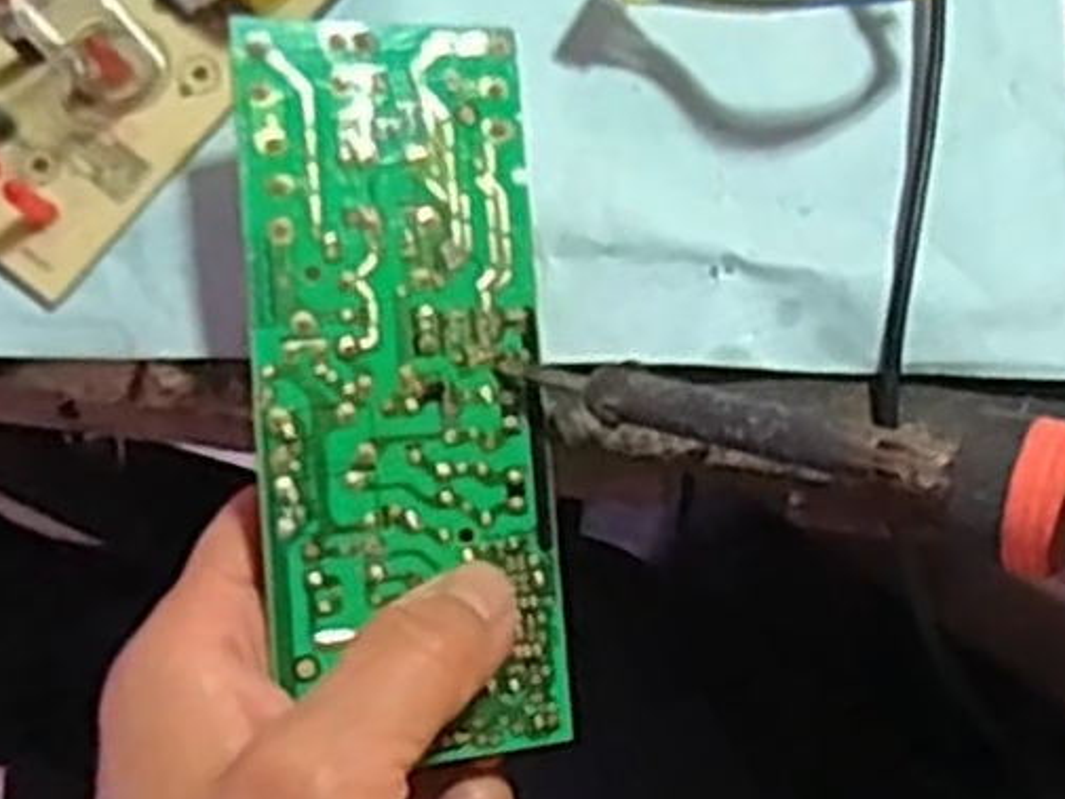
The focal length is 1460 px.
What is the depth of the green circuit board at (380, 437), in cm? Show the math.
Opposite edges: (379, 28), (436, 766)
Physical span ≈ 14.1 cm
Span in the image = sqrt((436 - 379)^2 + (766 - 28)^2) = 740 px
Depth = focal length * physical span / span in the image = 1460 * 14.1 / 740 = 27.8 cm
